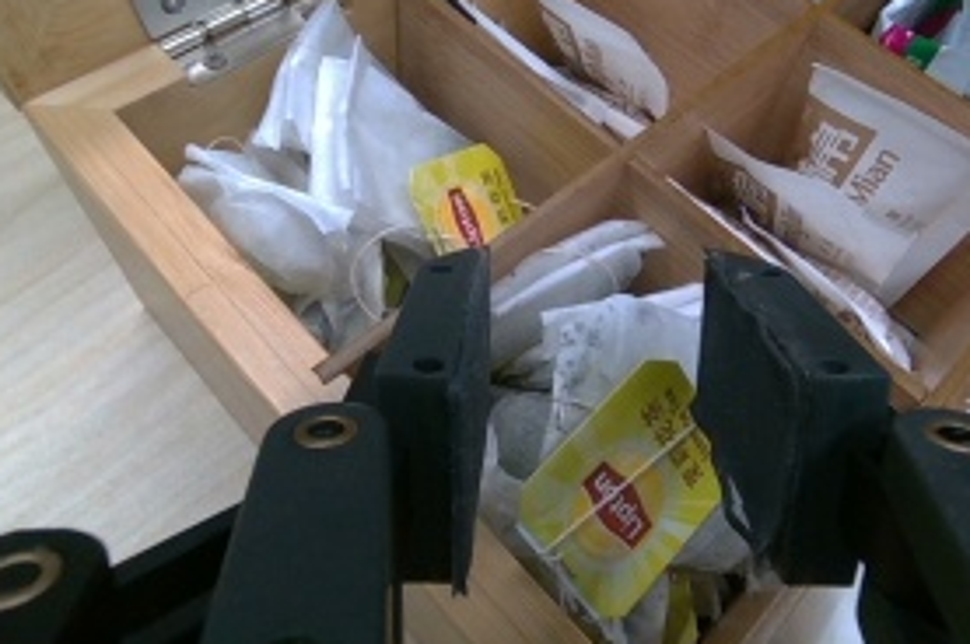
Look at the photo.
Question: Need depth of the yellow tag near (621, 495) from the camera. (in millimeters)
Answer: 108 mm

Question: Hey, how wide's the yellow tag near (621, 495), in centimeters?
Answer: 2.7 cm

